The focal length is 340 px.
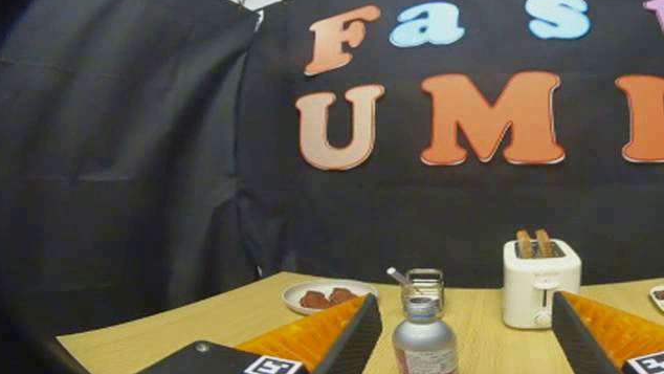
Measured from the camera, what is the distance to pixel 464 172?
3.008 ft

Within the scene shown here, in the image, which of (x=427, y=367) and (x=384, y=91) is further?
(x=384, y=91)

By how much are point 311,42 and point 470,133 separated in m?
0.762

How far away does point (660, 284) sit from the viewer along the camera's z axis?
0.498m

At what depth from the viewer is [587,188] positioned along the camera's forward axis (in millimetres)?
713

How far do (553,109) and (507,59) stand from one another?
0.222m

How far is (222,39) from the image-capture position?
4.409ft

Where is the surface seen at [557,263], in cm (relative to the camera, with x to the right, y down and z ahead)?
(37.0, 15.7, 47.5)

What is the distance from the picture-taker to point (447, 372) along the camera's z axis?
335 millimetres

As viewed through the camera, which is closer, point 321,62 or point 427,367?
point 427,367

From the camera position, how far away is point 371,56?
1.092m

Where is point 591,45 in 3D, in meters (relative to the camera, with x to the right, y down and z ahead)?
(0.682, -0.471, 0.675)

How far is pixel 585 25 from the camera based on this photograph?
67.7 cm

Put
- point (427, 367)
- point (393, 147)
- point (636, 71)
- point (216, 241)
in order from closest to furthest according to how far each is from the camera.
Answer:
point (427, 367) < point (636, 71) < point (393, 147) < point (216, 241)

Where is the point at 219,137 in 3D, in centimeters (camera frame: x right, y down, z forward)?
(-48.2, -22.1, 136.9)

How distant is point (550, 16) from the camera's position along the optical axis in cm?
74.0

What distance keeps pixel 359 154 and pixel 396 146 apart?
0.445 feet

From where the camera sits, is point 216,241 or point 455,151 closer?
point 455,151

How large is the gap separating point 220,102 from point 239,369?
1441mm

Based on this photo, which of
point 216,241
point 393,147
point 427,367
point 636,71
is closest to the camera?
point 427,367

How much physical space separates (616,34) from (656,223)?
64.9 centimetres

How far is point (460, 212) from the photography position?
3.048ft

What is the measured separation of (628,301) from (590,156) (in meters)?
0.452
